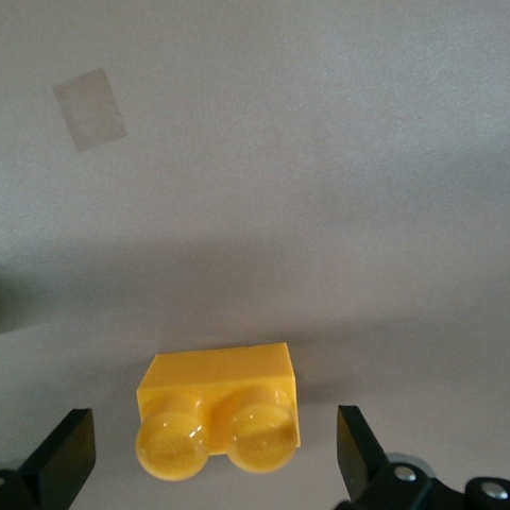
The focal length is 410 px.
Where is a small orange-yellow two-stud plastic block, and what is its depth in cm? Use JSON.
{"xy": [217, 401], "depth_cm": 16.2}
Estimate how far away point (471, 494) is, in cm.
9.5
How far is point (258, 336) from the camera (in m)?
0.193
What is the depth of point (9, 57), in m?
0.170
